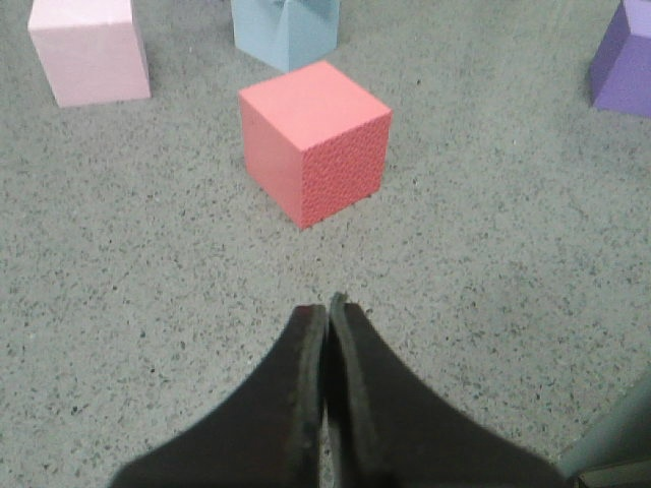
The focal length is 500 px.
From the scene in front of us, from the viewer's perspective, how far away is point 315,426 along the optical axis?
8.0 centimetres

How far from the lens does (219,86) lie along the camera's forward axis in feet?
1.245

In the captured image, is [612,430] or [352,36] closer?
[612,430]

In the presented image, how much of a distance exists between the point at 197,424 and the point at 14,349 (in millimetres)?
208

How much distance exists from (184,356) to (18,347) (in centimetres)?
7.6

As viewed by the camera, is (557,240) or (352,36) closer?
(557,240)

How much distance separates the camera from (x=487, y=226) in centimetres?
29.3

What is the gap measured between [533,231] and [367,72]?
0.188m

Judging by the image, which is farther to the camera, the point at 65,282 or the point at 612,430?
the point at 65,282

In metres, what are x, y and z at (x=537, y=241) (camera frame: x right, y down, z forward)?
(0.121, 0.011, 0.287)

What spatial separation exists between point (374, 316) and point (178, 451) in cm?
19.3

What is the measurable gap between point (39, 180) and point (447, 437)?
12.20 inches

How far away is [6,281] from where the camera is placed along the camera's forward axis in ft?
0.838

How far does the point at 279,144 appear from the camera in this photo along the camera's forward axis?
0.257 metres

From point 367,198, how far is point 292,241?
0.187 feet

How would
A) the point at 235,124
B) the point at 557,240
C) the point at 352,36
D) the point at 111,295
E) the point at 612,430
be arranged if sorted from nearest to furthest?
the point at 612,430 → the point at 111,295 → the point at 557,240 → the point at 235,124 → the point at 352,36

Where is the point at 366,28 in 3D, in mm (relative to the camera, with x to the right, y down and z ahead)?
(36, -174, 453)

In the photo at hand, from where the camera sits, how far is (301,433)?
68 millimetres

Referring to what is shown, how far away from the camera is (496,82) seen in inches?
15.71

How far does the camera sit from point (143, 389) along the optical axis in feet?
0.723

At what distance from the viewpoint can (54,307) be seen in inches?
9.69

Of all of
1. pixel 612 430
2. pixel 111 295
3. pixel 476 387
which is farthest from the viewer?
pixel 111 295

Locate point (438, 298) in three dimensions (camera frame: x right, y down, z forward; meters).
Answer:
(0.058, 0.040, 0.258)
